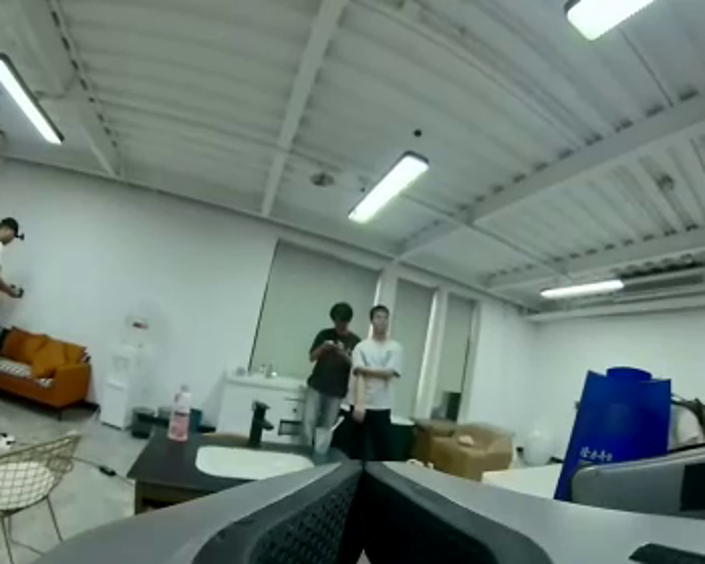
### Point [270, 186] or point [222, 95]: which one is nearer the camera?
point [222, 95]

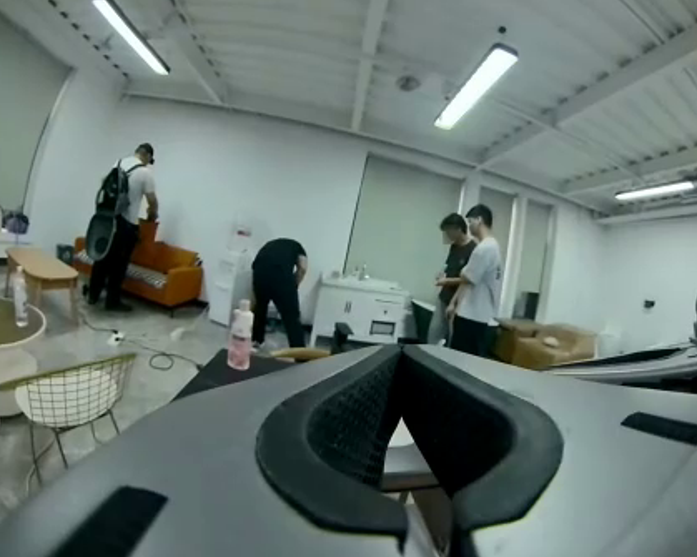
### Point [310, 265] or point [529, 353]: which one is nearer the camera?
point [529, 353]

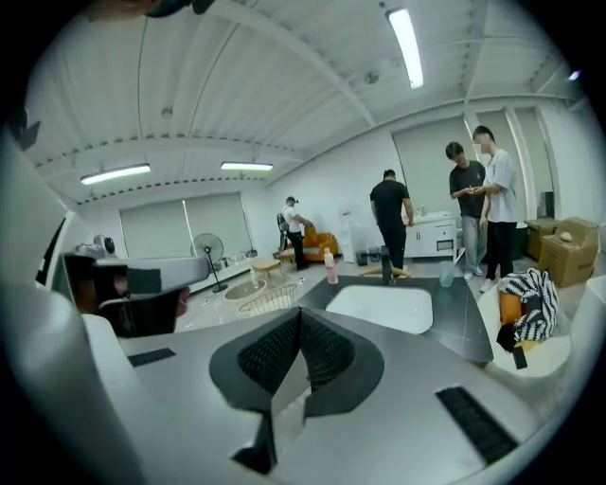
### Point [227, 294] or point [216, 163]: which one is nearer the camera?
point [227, 294]

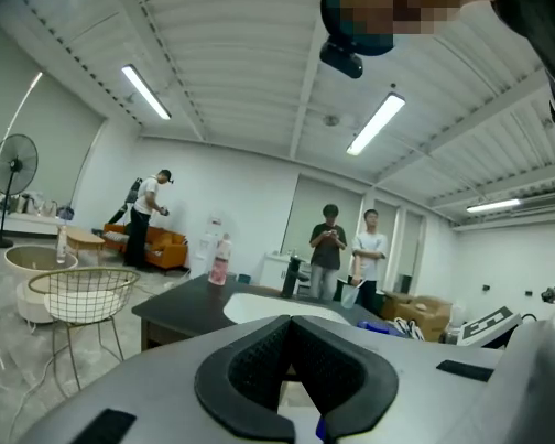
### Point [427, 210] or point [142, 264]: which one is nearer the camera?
point [142, 264]

